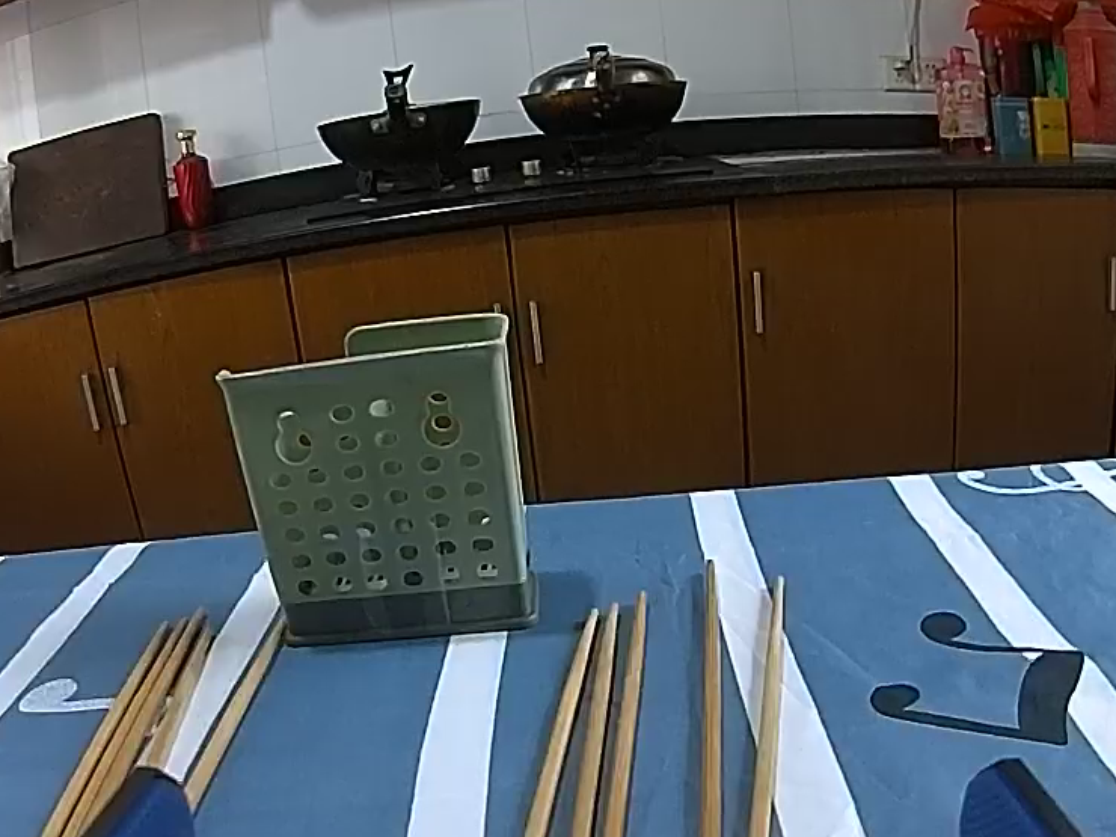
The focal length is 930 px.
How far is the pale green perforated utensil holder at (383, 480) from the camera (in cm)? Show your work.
Real size ≈ 13.1 cm
Edge pixels: (249, 499), (520, 469)
Size in pixels = sqrt((520 - 249)^2 + (499 - 469)^2) = 273 px
Depth = focal length * real size / size in pixels = 930 * 13.1 / 273 = 44.6 cm
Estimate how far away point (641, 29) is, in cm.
185.3
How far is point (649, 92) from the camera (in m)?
1.58
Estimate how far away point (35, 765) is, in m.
0.36
